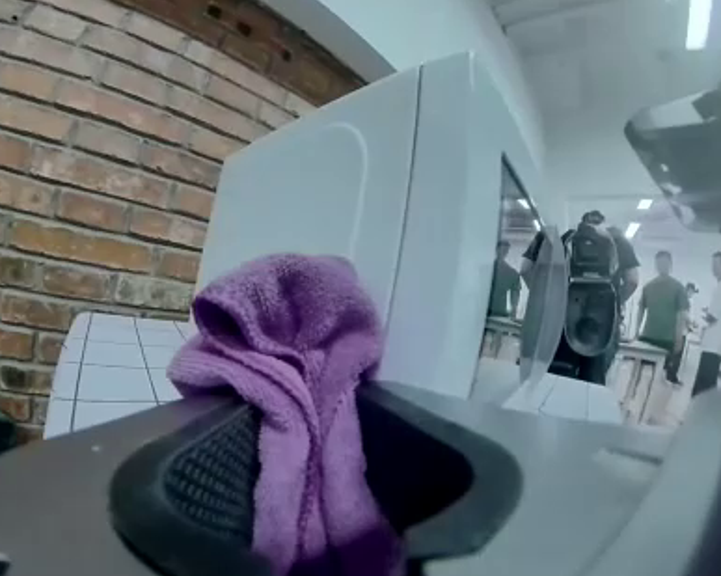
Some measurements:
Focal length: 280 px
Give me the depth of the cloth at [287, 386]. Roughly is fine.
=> 4 in
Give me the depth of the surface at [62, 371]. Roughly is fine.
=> 7 in
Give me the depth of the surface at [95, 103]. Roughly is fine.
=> 10 in
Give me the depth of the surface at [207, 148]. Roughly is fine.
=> 17 in
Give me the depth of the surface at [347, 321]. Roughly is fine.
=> 4 in
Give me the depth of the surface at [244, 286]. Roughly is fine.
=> 4 in
